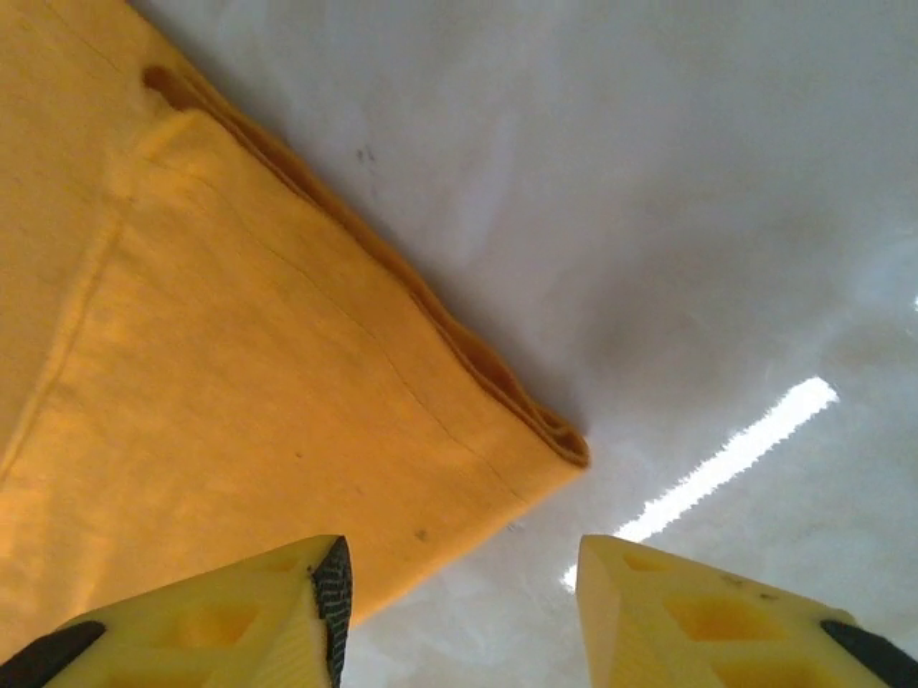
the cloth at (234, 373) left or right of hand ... Left.
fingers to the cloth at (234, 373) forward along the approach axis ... 5.7 cm.
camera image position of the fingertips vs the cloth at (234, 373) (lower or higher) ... Lower.
